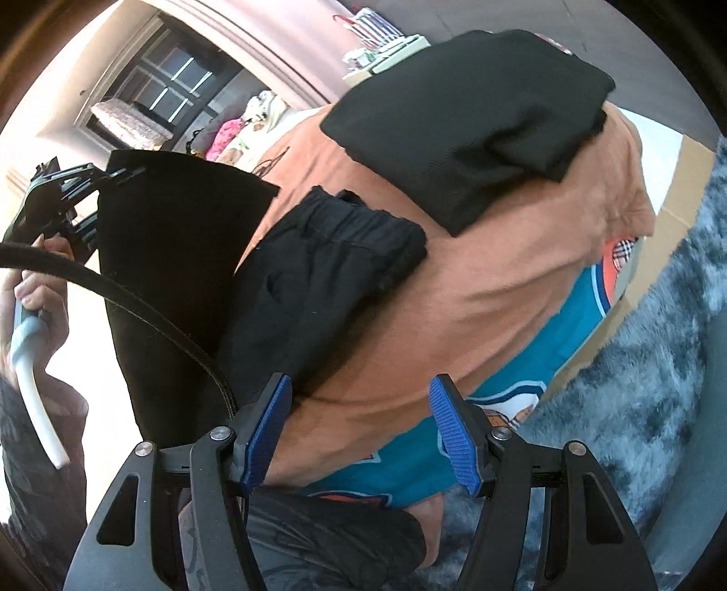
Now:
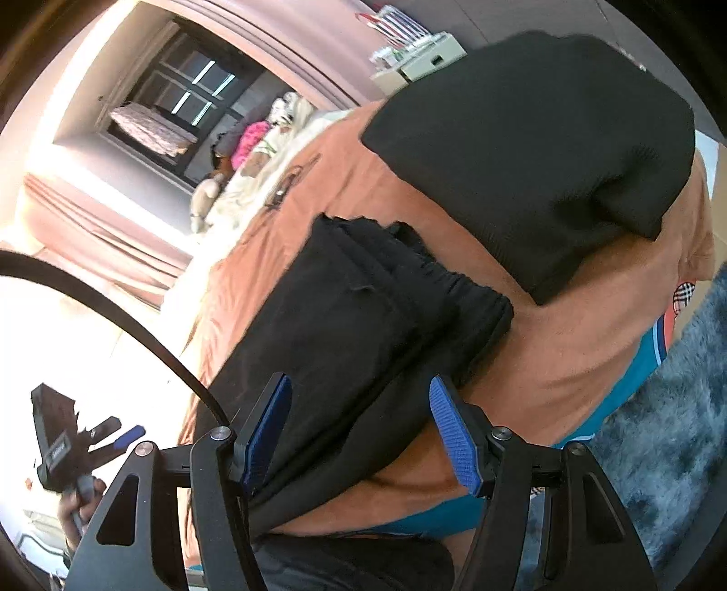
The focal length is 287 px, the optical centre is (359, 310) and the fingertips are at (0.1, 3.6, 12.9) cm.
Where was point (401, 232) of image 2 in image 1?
[346, 196]
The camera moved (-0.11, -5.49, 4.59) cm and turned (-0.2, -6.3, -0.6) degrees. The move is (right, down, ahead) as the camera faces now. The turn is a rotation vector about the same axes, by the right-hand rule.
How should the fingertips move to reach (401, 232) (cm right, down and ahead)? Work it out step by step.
Same point in image 1: (346, 196)
Lens distortion: too large to triangulate
Depth by eye: about 22.4 cm
Right of the camera: about 3.4 cm
Down from the camera: about -6.3 cm
From the fingertips = (right, down, depth) - fingertips = (3.4, -6.3, 22.4) - (0.1, 3.6, 12.9) = (3.3, -9.9, 9.5) cm
If I closed now, would that point be between the fingertips? no
